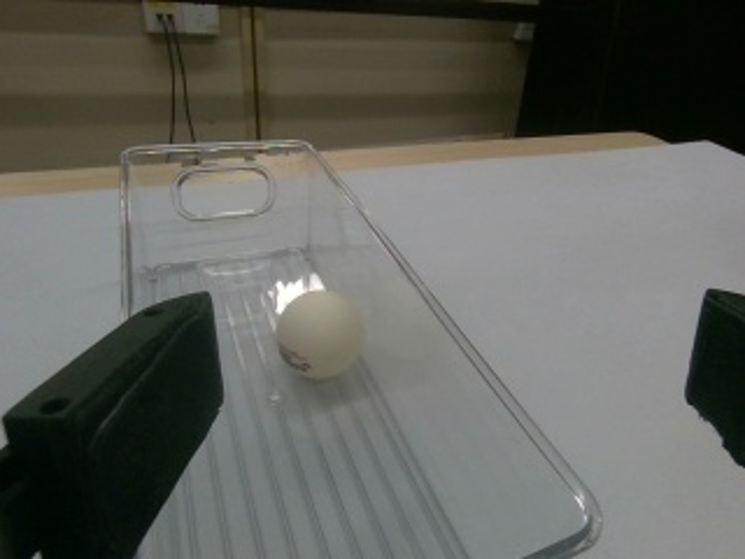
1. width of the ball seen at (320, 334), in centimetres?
~3.8 centimetres.
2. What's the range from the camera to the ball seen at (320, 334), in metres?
~0.228 metres.
